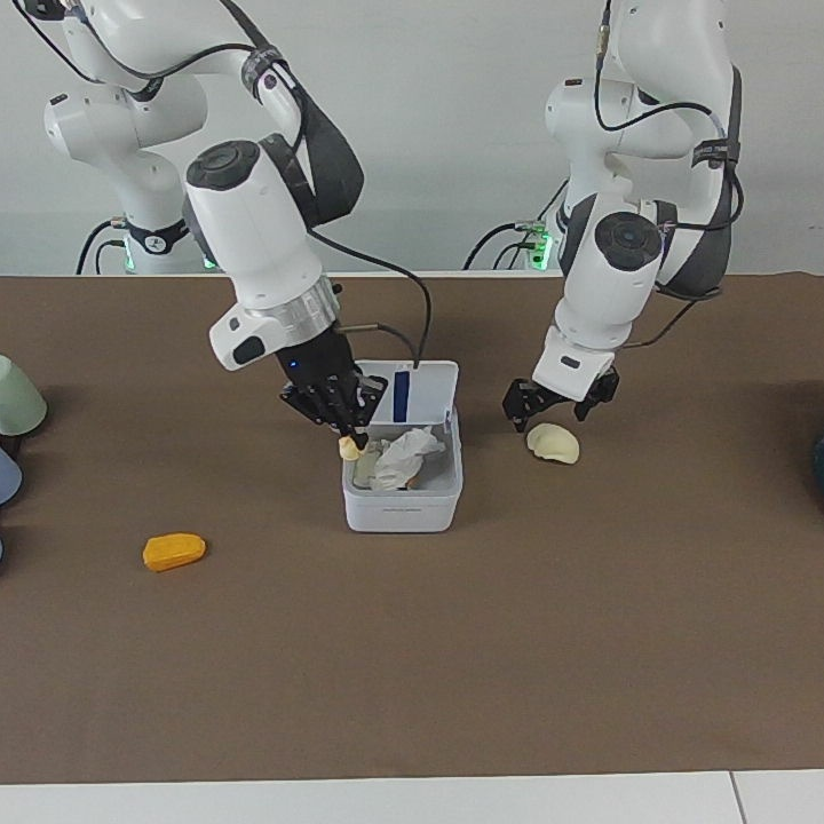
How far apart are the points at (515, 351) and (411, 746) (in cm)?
62.2
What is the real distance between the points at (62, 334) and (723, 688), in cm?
108.4
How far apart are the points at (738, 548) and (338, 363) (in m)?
0.624
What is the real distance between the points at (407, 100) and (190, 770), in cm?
145.4
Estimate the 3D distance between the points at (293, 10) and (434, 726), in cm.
140.0
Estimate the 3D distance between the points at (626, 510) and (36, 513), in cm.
81.4
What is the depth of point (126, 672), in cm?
84.1
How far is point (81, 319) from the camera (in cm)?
117.3
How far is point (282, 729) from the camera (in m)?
0.808
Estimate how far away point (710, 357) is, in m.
1.145
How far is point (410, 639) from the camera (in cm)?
87.3
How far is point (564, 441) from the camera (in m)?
1.014
